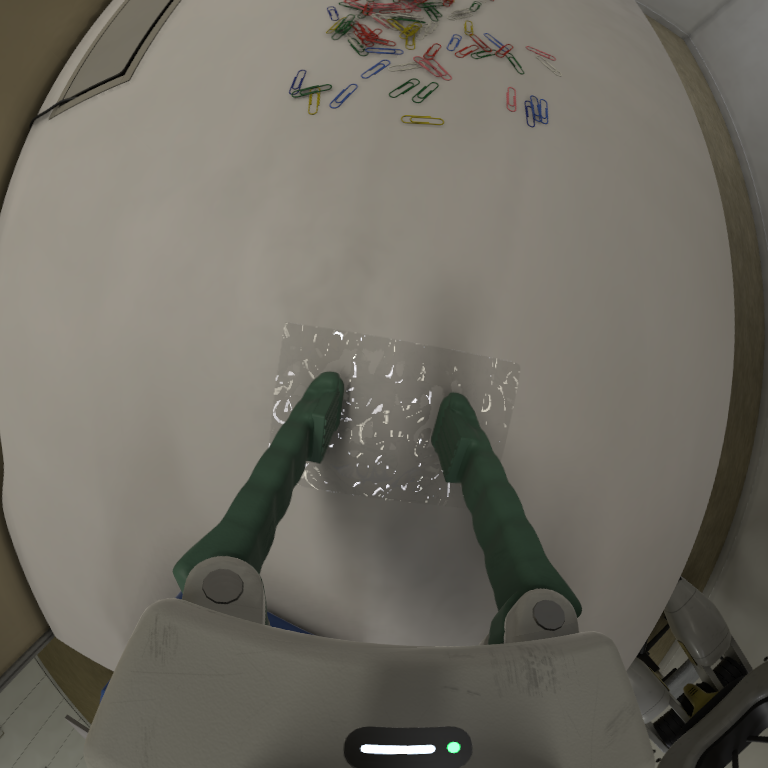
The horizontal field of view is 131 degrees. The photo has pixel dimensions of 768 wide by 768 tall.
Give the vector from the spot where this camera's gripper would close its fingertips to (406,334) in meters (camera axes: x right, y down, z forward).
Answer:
(0.009, -0.041, 0.004)

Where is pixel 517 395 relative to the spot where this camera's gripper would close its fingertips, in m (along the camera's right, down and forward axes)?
(0.075, -0.008, 0.010)

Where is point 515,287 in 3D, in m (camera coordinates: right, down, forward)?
(0.076, -0.056, 0.180)

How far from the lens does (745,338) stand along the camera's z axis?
3.180ft

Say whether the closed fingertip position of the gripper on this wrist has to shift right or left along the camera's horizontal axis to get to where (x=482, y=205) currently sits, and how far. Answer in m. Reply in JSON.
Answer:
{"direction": "right", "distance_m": 0.056}

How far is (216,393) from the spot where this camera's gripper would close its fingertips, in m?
0.10

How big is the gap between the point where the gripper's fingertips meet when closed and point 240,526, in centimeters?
10.9

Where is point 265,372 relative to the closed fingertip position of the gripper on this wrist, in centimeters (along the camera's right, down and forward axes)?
(-6.9, -2.1, 0.3)

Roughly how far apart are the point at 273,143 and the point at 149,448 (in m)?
0.21

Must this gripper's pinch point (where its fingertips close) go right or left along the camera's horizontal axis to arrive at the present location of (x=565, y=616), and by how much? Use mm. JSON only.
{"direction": "right", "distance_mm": 42}

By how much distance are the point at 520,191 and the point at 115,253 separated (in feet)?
0.89

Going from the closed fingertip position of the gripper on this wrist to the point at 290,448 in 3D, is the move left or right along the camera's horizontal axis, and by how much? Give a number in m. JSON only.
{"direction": "left", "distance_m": 0.036}

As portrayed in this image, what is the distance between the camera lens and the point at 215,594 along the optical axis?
55 millimetres

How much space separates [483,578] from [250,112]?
0.36 m

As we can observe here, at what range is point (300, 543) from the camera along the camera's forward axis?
190mm

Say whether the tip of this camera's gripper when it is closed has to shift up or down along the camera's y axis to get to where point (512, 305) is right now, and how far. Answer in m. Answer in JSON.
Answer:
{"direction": "up", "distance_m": 0.060}

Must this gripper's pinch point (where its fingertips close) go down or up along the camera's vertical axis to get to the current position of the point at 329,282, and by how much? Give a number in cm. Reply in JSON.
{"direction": "up", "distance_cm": 7.0}

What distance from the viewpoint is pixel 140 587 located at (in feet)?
0.63

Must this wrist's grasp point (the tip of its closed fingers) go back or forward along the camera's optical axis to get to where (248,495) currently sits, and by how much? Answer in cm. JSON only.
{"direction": "back", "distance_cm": 8.7}

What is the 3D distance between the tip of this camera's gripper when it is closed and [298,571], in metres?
0.12
